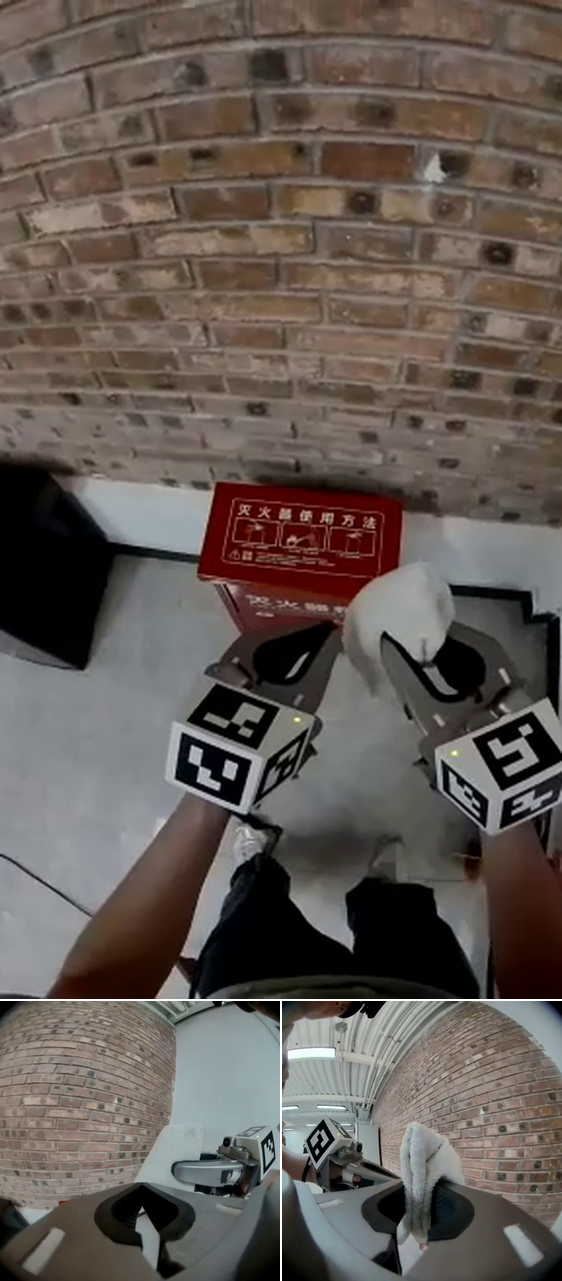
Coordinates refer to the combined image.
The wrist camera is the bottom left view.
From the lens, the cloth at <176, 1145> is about 0.116 m away.
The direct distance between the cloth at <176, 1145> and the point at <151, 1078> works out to 0.661 m.
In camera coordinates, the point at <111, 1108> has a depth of 0.461 m.
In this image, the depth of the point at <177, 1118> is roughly 0.715 m.
